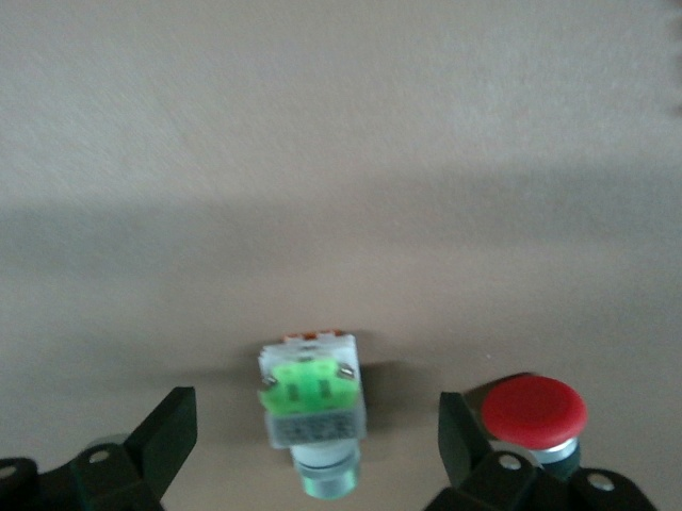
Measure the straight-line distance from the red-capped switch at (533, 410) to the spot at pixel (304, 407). 89 mm.
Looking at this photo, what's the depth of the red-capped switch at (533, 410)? 161 mm.
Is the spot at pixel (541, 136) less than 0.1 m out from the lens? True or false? False.
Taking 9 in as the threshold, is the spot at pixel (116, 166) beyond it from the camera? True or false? False.
